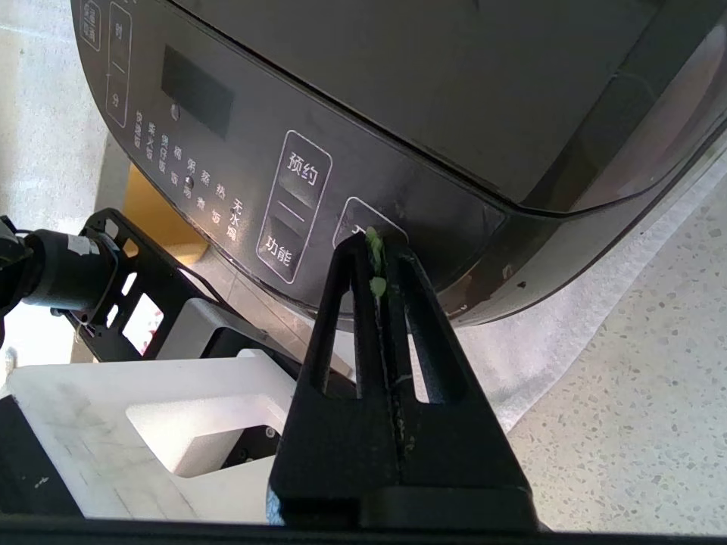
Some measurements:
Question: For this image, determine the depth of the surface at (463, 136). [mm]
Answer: The depth is 110 mm.

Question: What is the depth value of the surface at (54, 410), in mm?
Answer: The surface at (54, 410) sits about 235 mm away.

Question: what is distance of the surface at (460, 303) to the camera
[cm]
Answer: I'd say 12.6 cm.

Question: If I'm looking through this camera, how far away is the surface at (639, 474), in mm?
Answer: It's roughly 291 mm from the lens.

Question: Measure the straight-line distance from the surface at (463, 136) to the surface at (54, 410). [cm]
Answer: Close to 23.9 cm.

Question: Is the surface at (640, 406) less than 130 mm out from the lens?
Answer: nope

